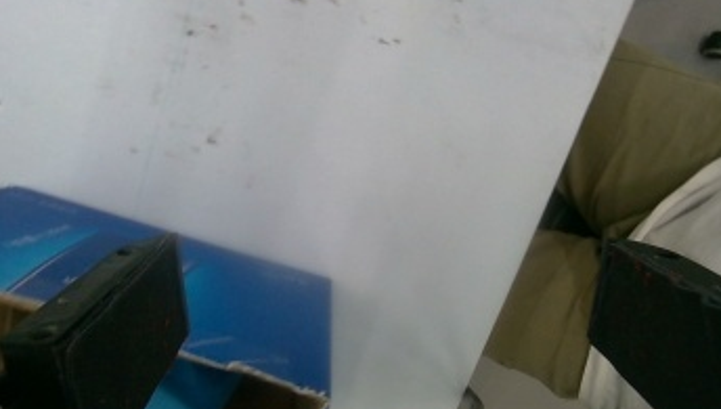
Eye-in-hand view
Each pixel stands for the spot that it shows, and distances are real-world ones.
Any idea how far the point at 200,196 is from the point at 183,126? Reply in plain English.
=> I'd say 2.0 inches.
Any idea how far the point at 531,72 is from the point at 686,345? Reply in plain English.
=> I'd say 12.0 inches.
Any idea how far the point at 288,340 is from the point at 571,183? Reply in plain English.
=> I'd say 15.4 inches.
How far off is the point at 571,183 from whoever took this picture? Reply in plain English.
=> Looks like 19.8 inches.
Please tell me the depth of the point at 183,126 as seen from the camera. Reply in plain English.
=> About 13.0 inches from the camera.
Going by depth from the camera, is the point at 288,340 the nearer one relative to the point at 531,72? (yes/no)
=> Yes.
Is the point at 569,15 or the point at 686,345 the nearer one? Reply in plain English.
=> Going with the point at 686,345.
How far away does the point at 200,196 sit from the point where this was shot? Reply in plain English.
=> That's 13.3 inches.
